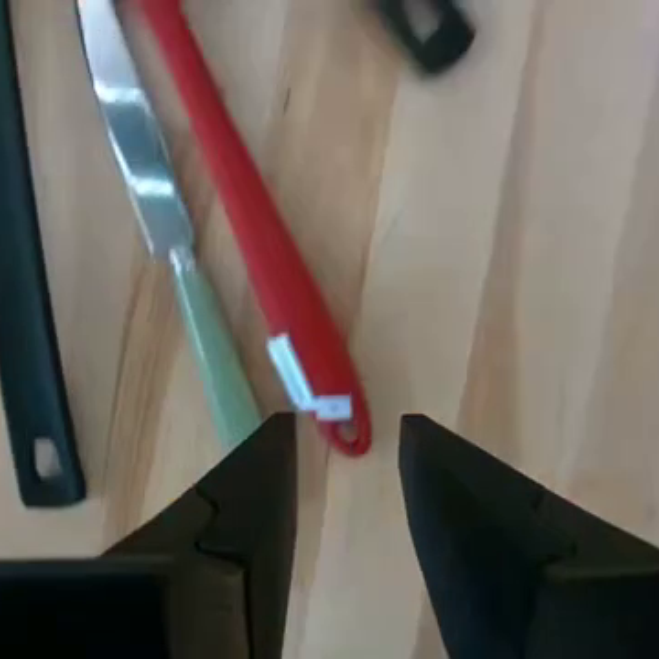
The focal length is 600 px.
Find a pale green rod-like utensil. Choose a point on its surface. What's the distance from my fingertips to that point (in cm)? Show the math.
Where the fingertips would meet: at (351, 438), depth ~ 11.0 cm
Pale green rod-like utensil: at (130, 119), depth ~ 21.3 cm
Ahead = object depth - fingertip depth = 21.3 - 11.0 = 10.3 cm
Right of the fingertips ~ -7.0 cm
Down from the fingertips ~ -9.6 cm
Straight-line distance = sqrt(ahead**2 + right**2 + down**2) = sqrt(10.3**2 + (-7.0)**2 + (-9.6)**2) = 15.7 cm
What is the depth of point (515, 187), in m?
0.215
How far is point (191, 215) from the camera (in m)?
0.220
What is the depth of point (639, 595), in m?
0.043
